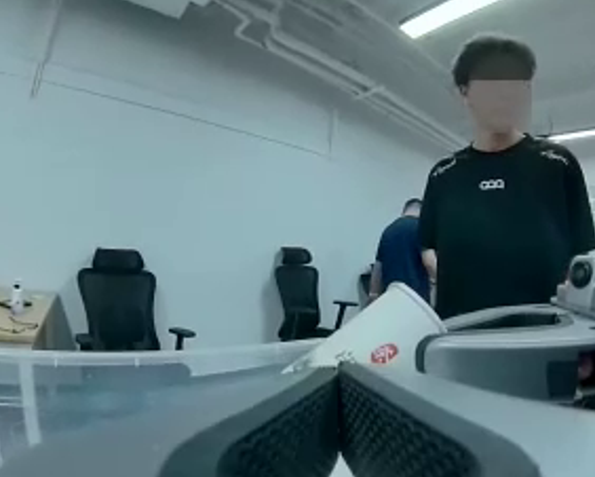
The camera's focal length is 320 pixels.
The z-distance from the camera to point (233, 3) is 6 feet.
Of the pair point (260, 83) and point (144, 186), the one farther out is point (260, 83).
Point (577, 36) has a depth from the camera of 8 feet.
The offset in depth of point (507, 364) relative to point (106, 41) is -6 feet.
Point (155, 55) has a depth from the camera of 7 feet.
